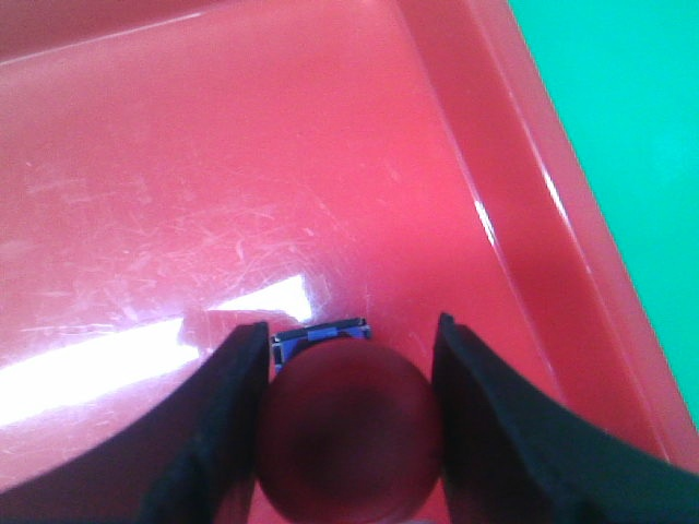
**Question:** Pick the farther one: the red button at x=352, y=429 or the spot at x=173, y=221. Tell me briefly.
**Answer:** Probably the spot at x=173, y=221.

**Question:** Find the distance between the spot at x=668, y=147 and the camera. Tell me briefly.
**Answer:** It's about 0.211 m away.

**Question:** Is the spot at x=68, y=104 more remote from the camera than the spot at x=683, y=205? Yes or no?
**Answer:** no

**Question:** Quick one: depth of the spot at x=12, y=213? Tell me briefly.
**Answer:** Around 0.167 m.

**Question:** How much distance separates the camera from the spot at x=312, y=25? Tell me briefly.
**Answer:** Its depth is about 0.193 m.

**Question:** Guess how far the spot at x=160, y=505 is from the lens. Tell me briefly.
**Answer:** 0.062 m, roughly.

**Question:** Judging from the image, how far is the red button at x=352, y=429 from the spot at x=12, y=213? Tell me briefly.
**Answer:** About 0.131 m, straight-line.

